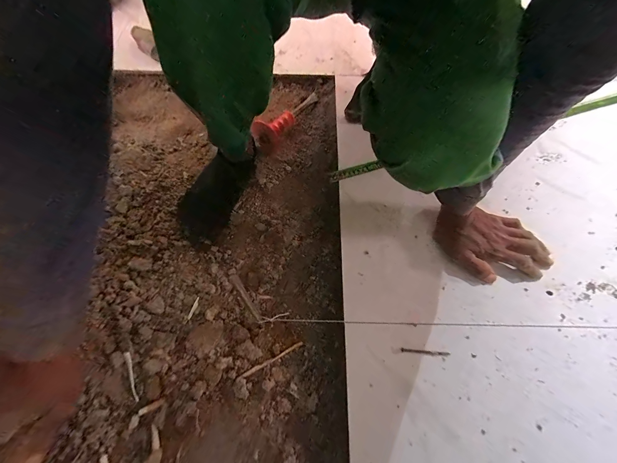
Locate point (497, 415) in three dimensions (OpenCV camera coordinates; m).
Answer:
(0.260, 0.252, 0.363)

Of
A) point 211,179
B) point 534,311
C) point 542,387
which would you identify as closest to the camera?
point 542,387

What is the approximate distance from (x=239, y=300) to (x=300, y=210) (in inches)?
8.39

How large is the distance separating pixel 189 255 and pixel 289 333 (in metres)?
0.239

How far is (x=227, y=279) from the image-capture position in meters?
0.487

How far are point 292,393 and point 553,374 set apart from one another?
1.261ft

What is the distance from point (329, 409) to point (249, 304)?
0.205m

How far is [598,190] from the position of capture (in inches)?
21.70

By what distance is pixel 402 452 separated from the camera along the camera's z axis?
345 millimetres

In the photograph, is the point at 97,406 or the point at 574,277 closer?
the point at 97,406

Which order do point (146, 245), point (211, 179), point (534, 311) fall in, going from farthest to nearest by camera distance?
1. point (211, 179)
2. point (146, 245)
3. point (534, 311)

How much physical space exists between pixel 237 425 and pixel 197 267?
264 mm

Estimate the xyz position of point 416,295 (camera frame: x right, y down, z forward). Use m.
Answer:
(0.178, 0.105, 0.435)

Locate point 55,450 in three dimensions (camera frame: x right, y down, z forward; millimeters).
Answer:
(-335, 290, 350)

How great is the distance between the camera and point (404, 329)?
0.409m

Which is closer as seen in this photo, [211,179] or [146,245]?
[146,245]

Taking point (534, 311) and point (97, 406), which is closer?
point (97, 406)

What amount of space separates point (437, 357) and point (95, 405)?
503mm

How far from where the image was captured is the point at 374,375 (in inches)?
14.88

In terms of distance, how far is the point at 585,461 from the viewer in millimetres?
351

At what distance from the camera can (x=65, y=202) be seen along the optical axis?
441 millimetres

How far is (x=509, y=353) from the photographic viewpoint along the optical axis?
0.400m

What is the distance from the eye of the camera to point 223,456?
14.34 inches
